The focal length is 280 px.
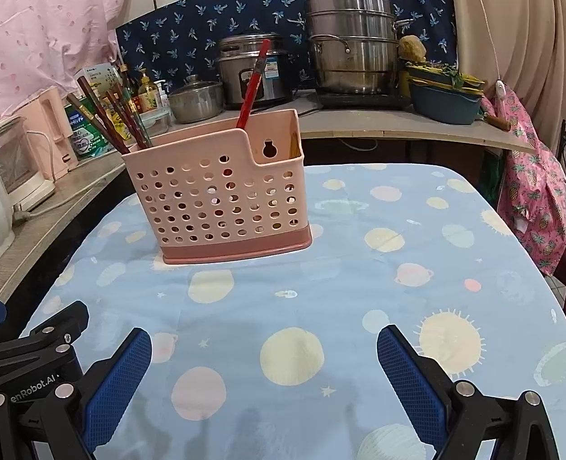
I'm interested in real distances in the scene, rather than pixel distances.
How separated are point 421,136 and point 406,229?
0.37 meters

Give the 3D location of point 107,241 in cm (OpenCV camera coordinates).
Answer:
(-28.0, 1.4, 38.6)

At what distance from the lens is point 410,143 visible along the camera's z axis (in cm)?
69.0

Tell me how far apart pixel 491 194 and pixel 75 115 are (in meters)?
1.33

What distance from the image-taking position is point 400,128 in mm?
592

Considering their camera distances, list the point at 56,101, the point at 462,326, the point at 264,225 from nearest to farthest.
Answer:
the point at 462,326 < the point at 264,225 < the point at 56,101

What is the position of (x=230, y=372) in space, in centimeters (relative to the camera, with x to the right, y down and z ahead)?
(-4.1, 11.4, 20.2)

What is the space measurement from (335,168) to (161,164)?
1.054ft

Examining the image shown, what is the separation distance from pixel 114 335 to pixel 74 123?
0.74m

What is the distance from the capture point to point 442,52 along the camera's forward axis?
0.79m

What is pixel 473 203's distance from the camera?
35.9 centimetres

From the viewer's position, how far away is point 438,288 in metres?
0.24

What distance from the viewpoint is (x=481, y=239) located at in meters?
0.29

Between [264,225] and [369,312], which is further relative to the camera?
[264,225]

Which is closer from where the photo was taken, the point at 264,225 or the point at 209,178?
the point at 209,178

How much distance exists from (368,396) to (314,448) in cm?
5.5

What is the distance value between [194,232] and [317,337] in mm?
174

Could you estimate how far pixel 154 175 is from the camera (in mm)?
263

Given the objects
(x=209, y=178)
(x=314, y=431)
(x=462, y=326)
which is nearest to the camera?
(x=314, y=431)

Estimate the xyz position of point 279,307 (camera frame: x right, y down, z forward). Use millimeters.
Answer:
(-3, 71, 254)

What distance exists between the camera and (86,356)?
0.708 ft

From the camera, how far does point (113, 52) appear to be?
0.92 metres

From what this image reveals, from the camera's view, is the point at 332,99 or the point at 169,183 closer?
the point at 169,183
